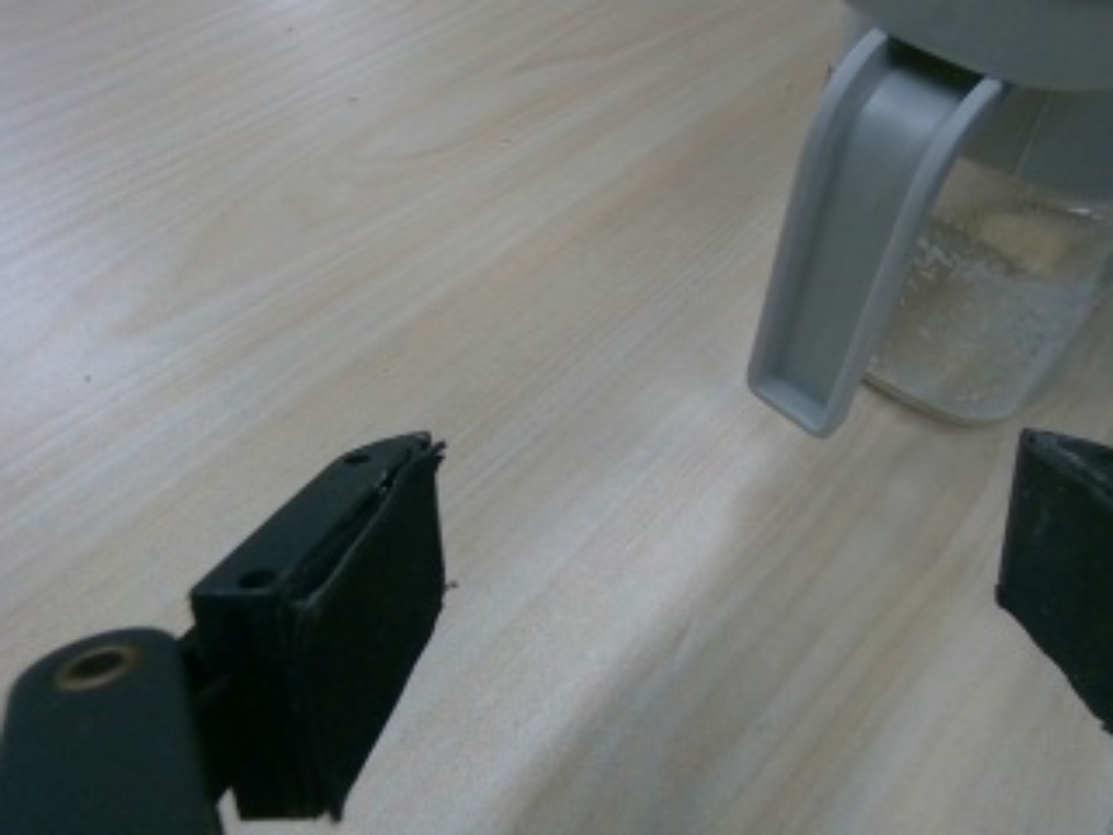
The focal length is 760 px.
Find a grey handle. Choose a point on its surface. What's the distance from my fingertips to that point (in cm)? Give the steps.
Where the fingertips would meet: at (728, 468), depth ≈ 11.4 cm
Grey handle: at (902, 109), depth ≈ 11.4 cm
Ahead = object depth - fingertip depth = 11.4 - 11.4 = 0.0 cm
Right of the fingertips ≈ 2.6 cm
Down from the fingertips ≈ -5.4 cm
Straight-line distance = √(ahead² + right² + down²) = √(0.0² + 2.6² + (-5.4)²) = 6.0 cm
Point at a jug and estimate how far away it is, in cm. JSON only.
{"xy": [1031, 120], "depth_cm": 12.3}
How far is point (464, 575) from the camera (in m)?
0.159
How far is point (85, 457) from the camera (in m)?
0.172
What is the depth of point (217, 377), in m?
0.188
